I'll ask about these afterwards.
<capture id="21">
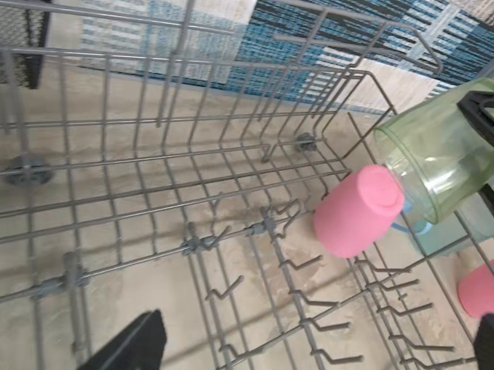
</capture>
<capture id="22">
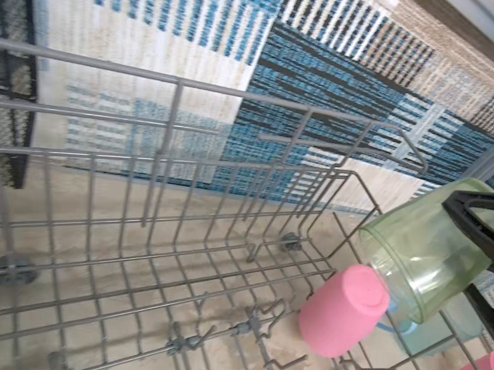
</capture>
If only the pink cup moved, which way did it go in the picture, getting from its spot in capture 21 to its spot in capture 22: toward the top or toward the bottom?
Toward the bottom
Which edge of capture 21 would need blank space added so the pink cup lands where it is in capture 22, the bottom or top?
Top
